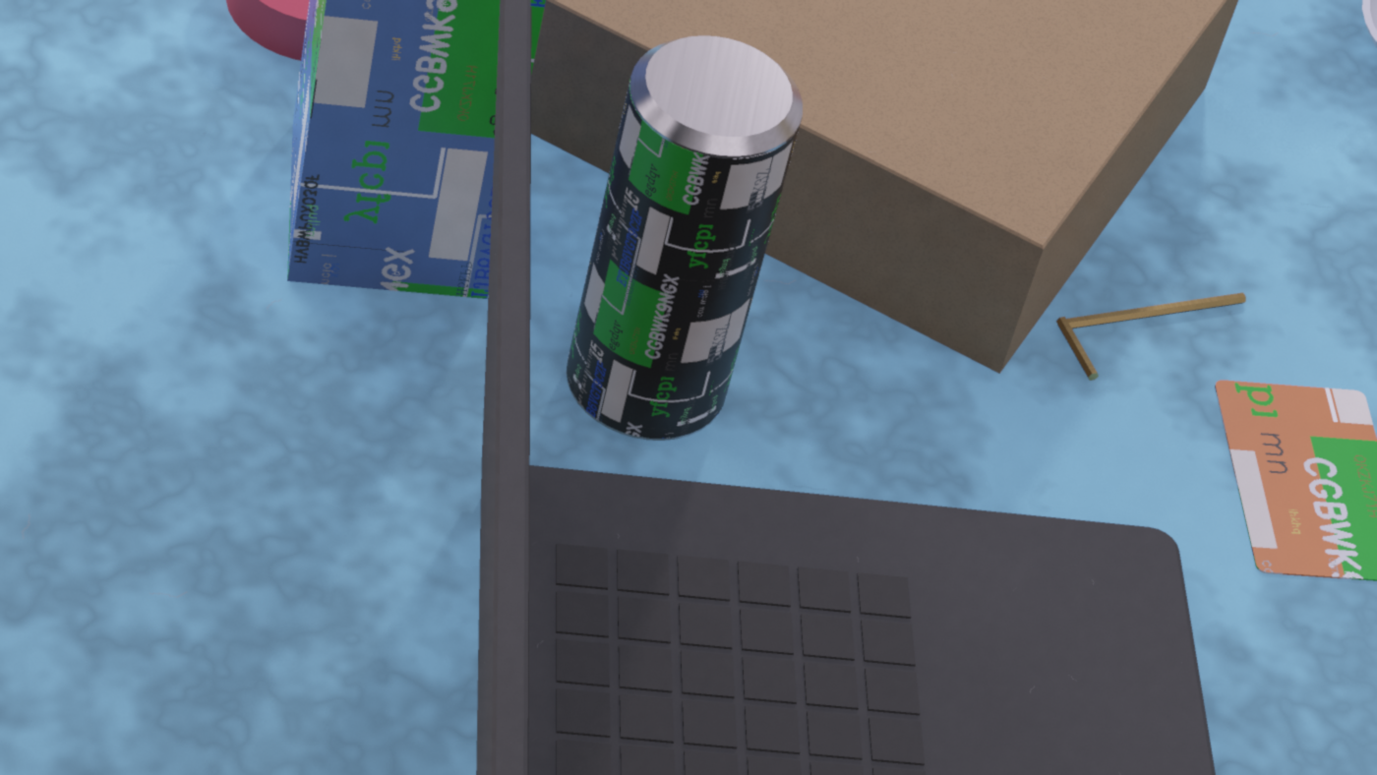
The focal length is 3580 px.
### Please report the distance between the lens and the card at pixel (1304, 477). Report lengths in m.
1.20 metres

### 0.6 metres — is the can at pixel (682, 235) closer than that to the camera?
nope

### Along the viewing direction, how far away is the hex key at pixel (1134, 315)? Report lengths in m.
1.23 metres

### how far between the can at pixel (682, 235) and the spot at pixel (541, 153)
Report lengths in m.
0.17 metres

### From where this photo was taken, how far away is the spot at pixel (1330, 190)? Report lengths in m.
1.30 metres

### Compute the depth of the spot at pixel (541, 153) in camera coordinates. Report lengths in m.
1.24 metres

